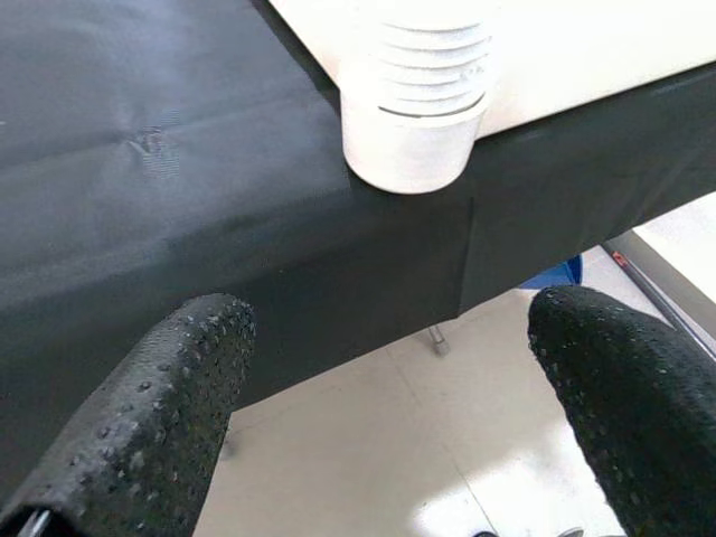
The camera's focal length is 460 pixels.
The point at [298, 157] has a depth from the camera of 0.203 m.
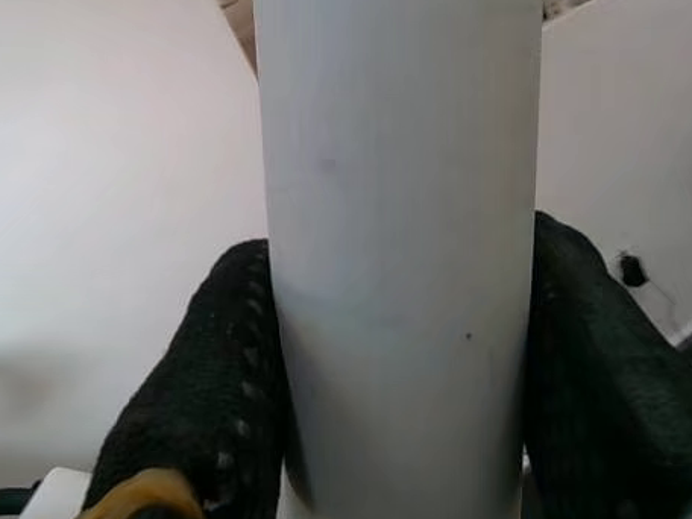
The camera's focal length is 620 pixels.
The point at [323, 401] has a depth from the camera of 0.074 m.
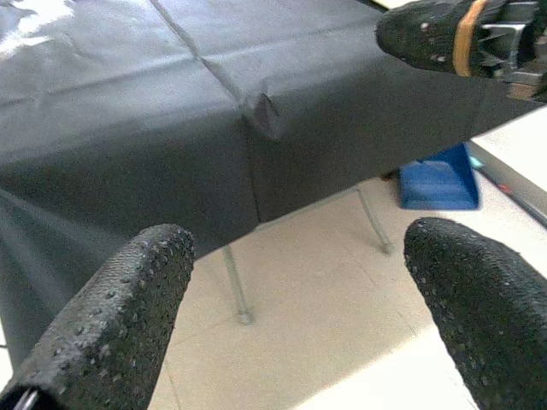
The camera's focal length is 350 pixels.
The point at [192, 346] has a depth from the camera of 0.793 m.
